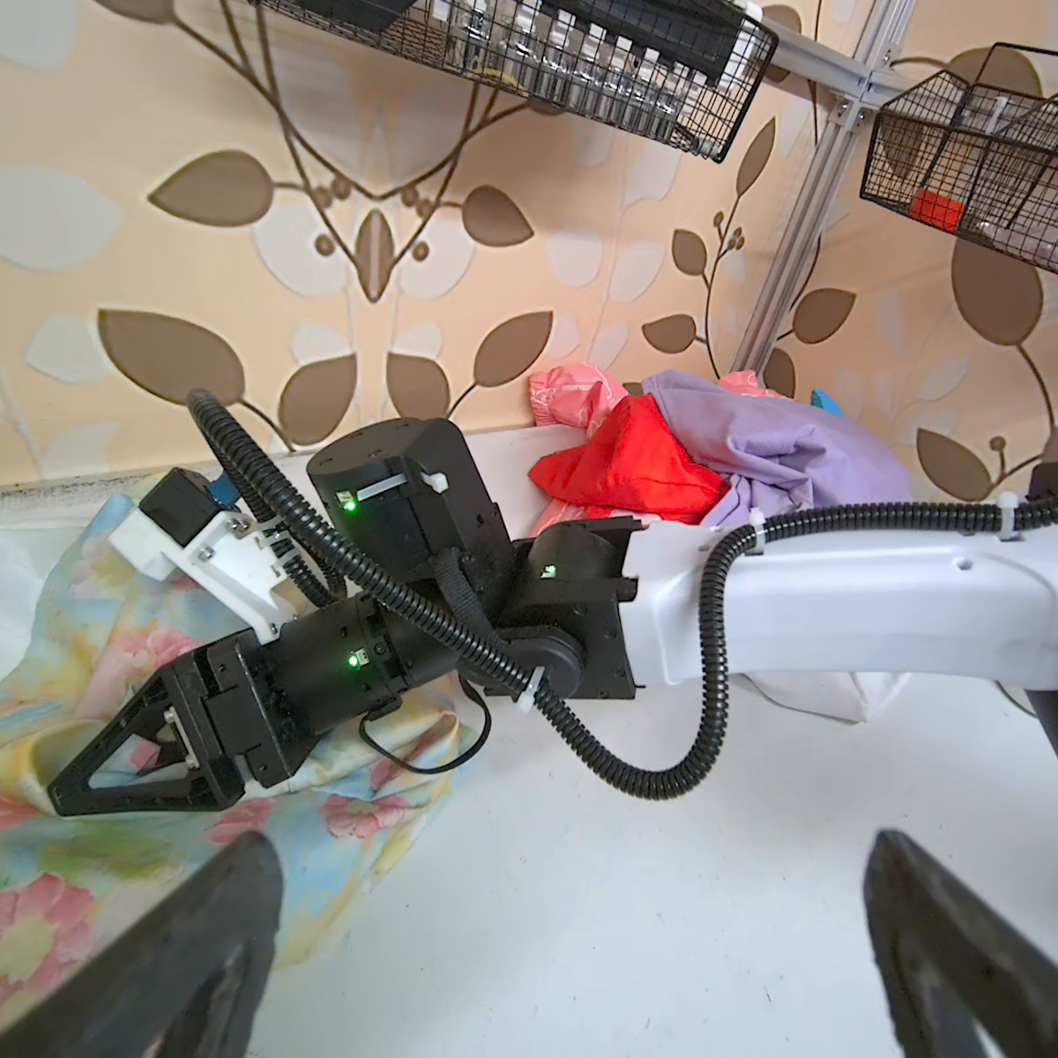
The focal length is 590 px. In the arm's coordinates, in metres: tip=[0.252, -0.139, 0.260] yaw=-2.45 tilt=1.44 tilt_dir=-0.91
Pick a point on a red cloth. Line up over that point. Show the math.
Red cloth: at (633, 468)
Where the gripper would land: below the image
Offset right in the image ~ 0.091 m
Offset up in the image ~ 0.405 m
Image right, in the arm's axes = (cos(yaw), sin(yaw)) = (cos(-2.45), sin(-2.45)) = (-0.770, -0.638)
Image up, in the arm's axes = (-sin(yaw), cos(yaw)) = (0.638, -0.770)
Move = offset right * image right + offset up * image up = 0.091 * (-0.770, -0.638) + 0.405 * (0.638, -0.770) = (0.188, -0.370) m
Goal = tip + move = (0.252, -0.139) + (0.188, -0.370) = (0.440, -0.509) m
Length of the move = sqrt(0.188**2 + (-0.370)**2) = 0.415 m
Lined up already (within 0.02 m)? 0.415 >= 0.02, so no
